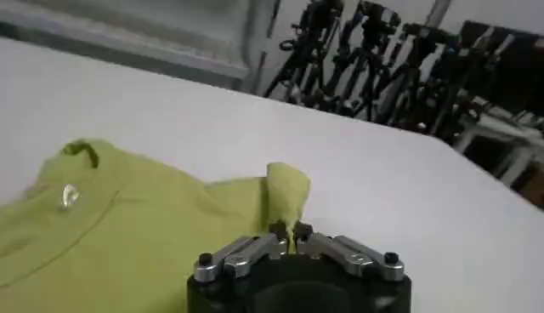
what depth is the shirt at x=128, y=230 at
223 mm

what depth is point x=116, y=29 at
959 mm

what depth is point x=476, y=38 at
1610 mm

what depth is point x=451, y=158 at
649 mm

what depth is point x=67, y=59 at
468 mm

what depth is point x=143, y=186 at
269 mm

